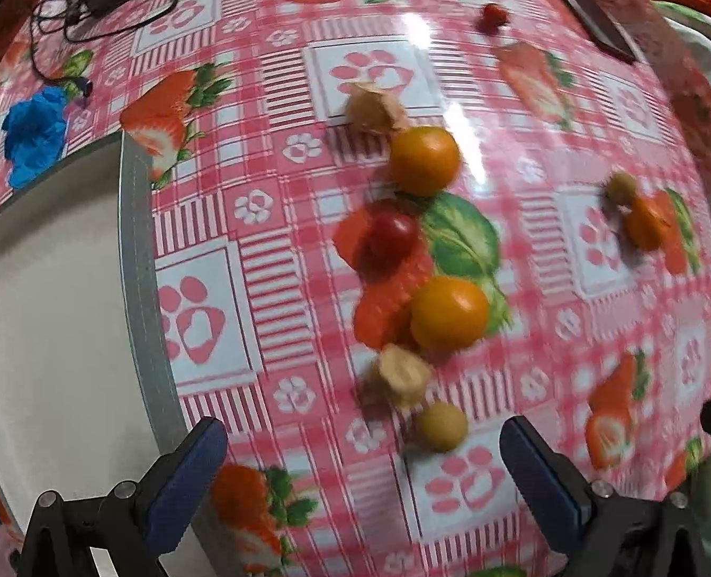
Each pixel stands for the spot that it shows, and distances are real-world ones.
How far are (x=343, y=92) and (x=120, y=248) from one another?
0.139m

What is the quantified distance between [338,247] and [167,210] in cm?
9.5

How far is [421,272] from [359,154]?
0.069 meters

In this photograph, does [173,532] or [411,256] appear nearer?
[173,532]

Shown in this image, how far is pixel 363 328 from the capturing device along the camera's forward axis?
152 millimetres

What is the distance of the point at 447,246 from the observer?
0.517 ft

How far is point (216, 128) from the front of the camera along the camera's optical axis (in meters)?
0.154

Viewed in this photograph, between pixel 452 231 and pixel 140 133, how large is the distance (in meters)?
0.194

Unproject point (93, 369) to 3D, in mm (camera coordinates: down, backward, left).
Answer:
(41, -137, 151)

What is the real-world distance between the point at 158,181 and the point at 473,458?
0.759 feet

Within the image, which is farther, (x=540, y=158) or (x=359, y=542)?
(x=540, y=158)

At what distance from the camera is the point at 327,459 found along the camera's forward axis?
14.5 centimetres

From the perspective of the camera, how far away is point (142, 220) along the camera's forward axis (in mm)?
136

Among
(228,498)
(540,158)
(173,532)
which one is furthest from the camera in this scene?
(540,158)

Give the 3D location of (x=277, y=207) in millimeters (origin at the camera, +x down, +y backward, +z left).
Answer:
(-40, -153, 38)

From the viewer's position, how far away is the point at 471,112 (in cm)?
16.5

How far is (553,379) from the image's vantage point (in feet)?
0.512

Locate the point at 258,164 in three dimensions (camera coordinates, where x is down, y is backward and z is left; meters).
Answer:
(-0.065, -0.154, 0.050)

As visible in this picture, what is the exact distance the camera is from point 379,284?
0.504ft

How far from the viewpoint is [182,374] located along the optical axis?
0.475 ft

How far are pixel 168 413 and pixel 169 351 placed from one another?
33mm

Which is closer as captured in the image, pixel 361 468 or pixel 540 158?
pixel 361 468

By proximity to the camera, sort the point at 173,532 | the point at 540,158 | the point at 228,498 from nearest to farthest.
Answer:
the point at 173,532
the point at 228,498
the point at 540,158
